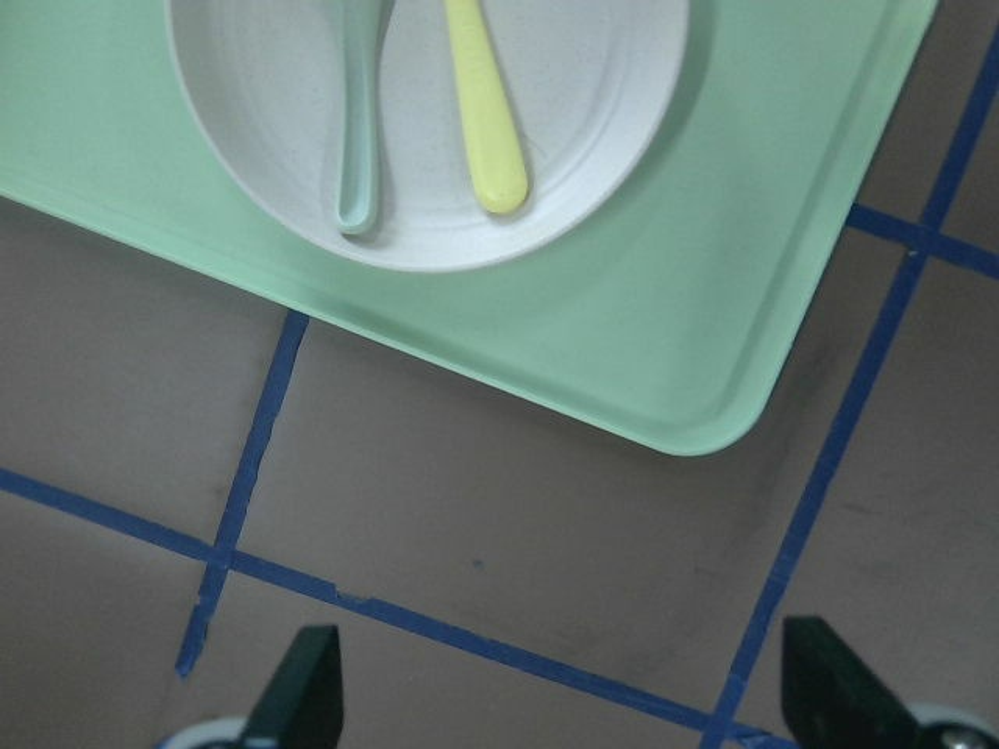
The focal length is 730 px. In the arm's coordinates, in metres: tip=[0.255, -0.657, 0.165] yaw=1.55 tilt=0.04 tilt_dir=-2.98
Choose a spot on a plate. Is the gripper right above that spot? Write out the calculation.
Plate: pixel (590, 66)
Where the gripper would land: (535, 482)
Gap right in the image ≈ 0.026 m
Gap up in the image ≈ 0.177 m
Image right, in the arm's axes = (cos(yaw), sin(yaw)) = (cos(1.55), sin(1.55)) = (0.021, 1.000)
Image up, in the arm's axes = (-sin(yaw), cos(yaw)) = (-1.000, 0.021)
Move = gap right * image right + gap up * image up = 0.026 * (0.021, 1.000) + 0.177 * (-1.000, 0.021) = (-0.176, 0.030) m
Goal = tip + move = (0.255, -0.657) + (-0.176, 0.030) = (0.079, -0.627) m
Distance to move = sqrt((-0.176)^2 + 0.030^2) = 0.179 m
Lined up (within 0.02 m)? 0.179 >= 0.02, so no
